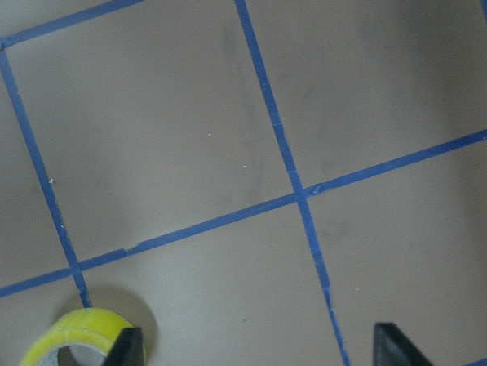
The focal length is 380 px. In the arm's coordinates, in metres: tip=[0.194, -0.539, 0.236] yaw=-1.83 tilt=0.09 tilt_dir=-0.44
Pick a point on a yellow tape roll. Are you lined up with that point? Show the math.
Yellow tape roll: pixel (94, 328)
Going straight down, the gripper lands at: (236, 247)
Error right in the picture ≈ -0.137 m
Error up in the picture ≈ -0.067 m
Picture right, in the arm's axes = (cos(yaw), sin(yaw)) = (cos(-1.83), sin(-1.83)) = (-0.256, -0.967)
Picture up, in the arm's axes = (-sin(yaw), cos(yaw)) = (0.967, -0.256)
Move = error right × picture right + error up × picture up = -0.137 × (-0.256, -0.967) + (-0.067) × (0.967, -0.256) = (-0.030, 0.150) m
Goal = tip + move = (0.194, -0.539) + (-0.030, 0.150) = (0.164, -0.389) m
Distance to move = √((-0.030)² + 0.150²) = 0.153 m
Lined up (within 0.02 m)? 0.153 ≥ 0.02, so no
